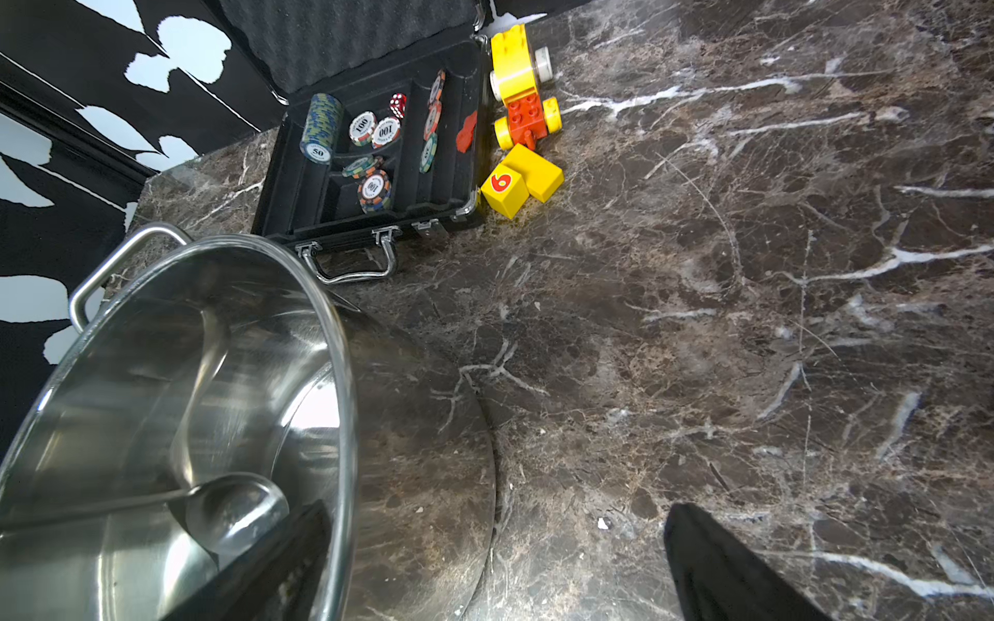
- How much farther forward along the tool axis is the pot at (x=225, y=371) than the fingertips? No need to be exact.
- About 16 centimetres.
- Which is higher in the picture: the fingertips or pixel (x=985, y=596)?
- The fingertips.
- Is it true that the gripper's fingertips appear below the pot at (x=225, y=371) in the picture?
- Yes.
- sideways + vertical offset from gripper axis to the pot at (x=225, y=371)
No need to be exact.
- 21 centimetres to the left; 7 centimetres down.
